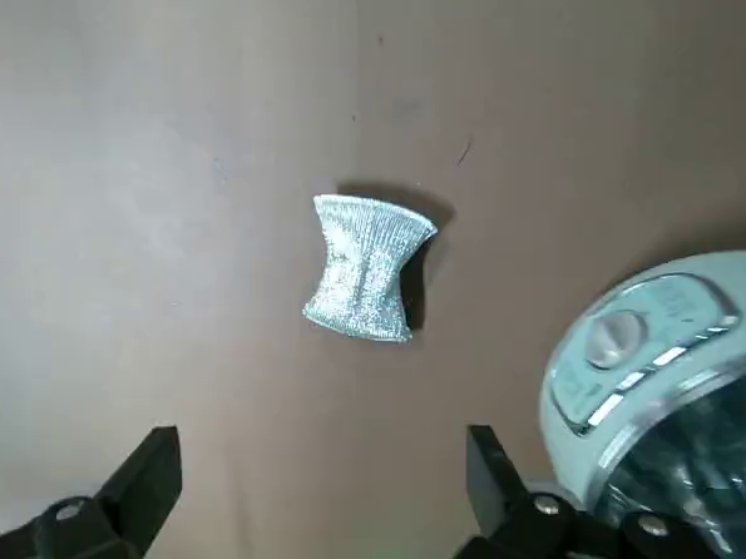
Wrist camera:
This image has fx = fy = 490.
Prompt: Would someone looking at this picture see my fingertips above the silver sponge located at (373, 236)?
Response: No.

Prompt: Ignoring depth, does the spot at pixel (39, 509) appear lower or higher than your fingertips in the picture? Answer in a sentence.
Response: In the picture, the spot at pixel (39, 509) appears lower than the fingertips.

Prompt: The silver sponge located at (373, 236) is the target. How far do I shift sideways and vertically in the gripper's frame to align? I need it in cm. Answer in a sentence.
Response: The in-plane displacement from the gripper axis to the silver sponge located at (373, 236) amounts to 2.2 cm to the right and 4.8 cm up.

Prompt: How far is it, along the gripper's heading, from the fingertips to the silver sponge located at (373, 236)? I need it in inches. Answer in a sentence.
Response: Projected onto the approach axis, the distance from the fingertips to the silver sponge located at (373, 236) comes to 8.5 in.

